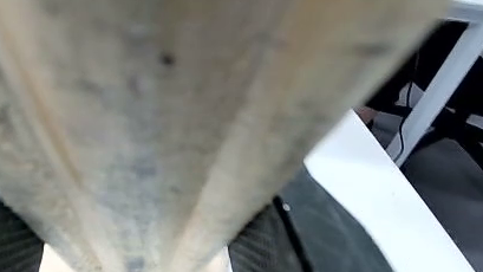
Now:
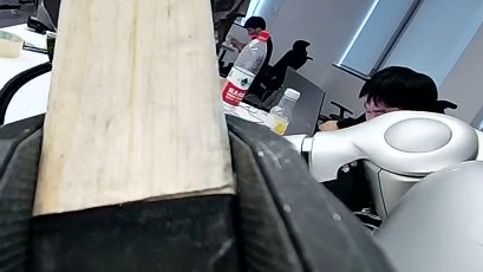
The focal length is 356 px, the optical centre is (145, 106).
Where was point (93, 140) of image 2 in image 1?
moved
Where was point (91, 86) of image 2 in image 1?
moved
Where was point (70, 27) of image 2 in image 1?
moved
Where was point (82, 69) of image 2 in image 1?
moved
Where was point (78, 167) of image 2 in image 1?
moved
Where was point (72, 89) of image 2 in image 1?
moved
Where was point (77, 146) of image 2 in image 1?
moved
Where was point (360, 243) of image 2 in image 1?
on the gripper
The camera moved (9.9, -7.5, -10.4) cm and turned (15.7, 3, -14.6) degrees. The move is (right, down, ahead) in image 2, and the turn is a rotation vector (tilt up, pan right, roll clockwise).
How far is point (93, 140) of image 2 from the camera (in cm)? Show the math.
Match in image 1: it moved, so can't triangulate
Depth ≈ 8.0 cm
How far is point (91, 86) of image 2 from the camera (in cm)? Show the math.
Match in image 1: it moved, so can't triangulate
Depth ≈ 8.8 cm
